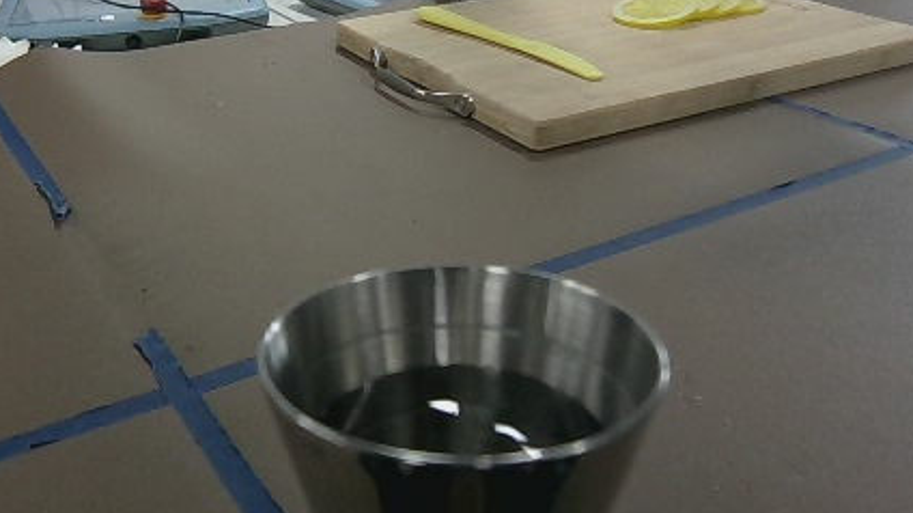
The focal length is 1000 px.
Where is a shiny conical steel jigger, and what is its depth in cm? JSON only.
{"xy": [464, 408], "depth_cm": 22.8}
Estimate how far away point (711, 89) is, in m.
0.569
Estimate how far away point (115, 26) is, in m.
1.059
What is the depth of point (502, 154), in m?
0.525
